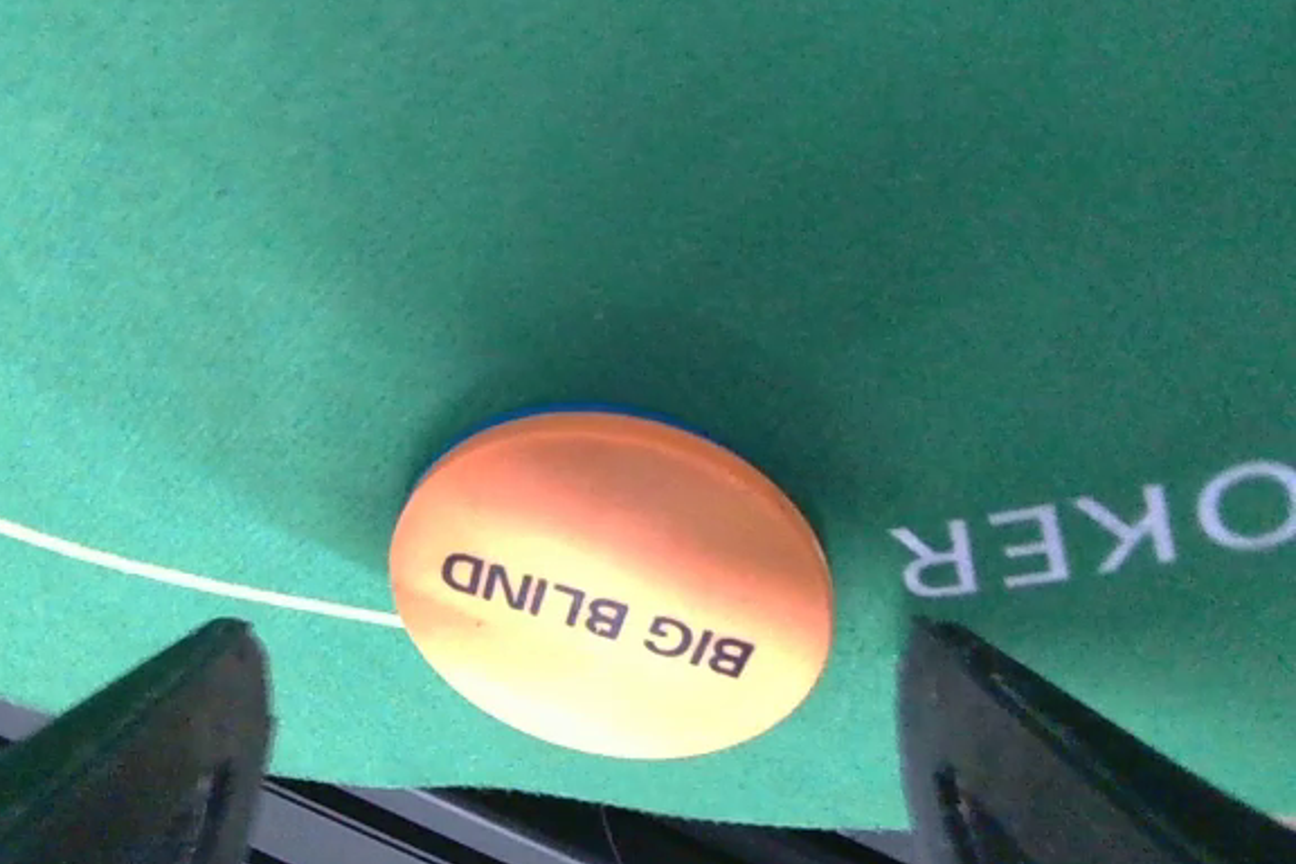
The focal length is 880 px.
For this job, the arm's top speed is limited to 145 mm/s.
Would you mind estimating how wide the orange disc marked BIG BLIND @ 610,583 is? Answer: 5cm
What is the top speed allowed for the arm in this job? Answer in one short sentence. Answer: The arm's top speed is 145 mm/s.
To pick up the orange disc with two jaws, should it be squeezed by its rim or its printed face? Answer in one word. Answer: Rim
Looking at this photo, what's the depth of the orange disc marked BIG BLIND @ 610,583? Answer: 9cm
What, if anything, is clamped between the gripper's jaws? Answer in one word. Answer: Nothing
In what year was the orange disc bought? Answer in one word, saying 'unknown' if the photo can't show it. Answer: Unknown
